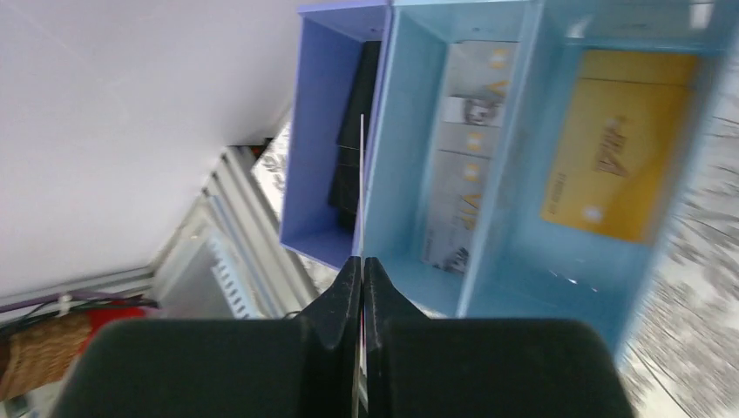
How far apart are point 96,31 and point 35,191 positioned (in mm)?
173

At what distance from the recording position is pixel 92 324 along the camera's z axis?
48.4 cm

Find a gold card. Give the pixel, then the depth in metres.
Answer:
(614,157), 0.211 metres

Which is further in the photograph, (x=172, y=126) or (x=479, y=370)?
(x=172, y=126)

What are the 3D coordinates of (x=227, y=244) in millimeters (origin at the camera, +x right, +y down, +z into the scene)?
(-172, 37, 445)

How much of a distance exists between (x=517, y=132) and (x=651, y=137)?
79 mm

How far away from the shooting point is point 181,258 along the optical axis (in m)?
0.508

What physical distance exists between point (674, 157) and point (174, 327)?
24.8 centimetres

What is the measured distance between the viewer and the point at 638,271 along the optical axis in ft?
0.690

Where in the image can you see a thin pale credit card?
[362,174]

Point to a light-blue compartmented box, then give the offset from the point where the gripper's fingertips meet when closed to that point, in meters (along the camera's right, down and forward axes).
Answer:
(516, 157), offset (0.081, -0.049, 0.053)

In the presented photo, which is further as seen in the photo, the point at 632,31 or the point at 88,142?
the point at 88,142

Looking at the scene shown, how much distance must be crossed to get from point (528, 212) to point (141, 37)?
0.942 ft

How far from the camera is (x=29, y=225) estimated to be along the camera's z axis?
1.157ft

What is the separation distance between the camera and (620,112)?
20.8 centimetres

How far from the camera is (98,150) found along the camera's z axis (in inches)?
12.65

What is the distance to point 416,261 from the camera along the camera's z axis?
0.283 m

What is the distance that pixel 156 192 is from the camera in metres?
0.420

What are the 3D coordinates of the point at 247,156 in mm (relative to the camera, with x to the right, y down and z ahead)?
(-141, -64, 425)

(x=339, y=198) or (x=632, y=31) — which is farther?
(x=339, y=198)
